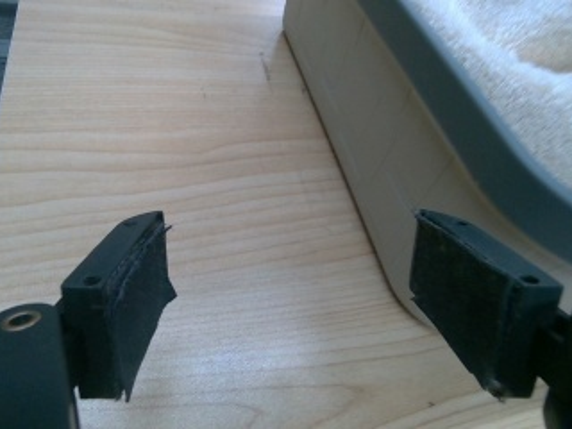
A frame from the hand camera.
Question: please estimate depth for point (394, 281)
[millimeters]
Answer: 172 millimeters

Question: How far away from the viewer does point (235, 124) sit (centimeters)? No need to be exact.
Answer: 21 centimeters

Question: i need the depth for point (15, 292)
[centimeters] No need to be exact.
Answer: 13 centimeters

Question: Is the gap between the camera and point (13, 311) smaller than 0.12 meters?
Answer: Yes

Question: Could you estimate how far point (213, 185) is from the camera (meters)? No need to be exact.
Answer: 0.19 meters

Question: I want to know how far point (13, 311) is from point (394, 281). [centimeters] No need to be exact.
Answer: 14 centimeters

